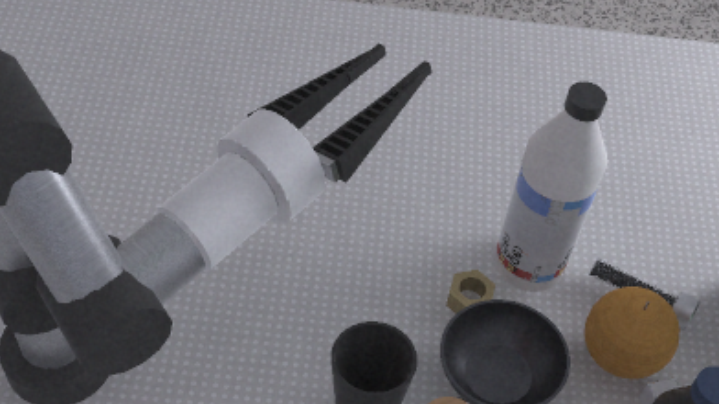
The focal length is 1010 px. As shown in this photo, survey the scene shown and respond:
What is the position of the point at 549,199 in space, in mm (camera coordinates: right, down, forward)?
(155, -2, 829)

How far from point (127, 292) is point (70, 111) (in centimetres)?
41.7

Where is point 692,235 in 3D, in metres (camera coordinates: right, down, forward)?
(0.325, 0.033, 0.983)

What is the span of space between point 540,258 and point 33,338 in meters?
0.43

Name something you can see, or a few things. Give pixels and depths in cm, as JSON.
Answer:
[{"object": "nut", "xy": [468, 283], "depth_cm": 91.4}]

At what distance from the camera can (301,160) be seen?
0.73m

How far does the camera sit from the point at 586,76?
1.12 m

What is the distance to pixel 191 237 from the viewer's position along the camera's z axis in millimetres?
700

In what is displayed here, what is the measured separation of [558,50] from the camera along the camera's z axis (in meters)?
1.14

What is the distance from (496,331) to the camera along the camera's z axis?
0.88 metres

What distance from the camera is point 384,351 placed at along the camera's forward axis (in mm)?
791

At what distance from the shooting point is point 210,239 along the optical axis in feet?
2.31

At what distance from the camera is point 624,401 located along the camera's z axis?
0.86m
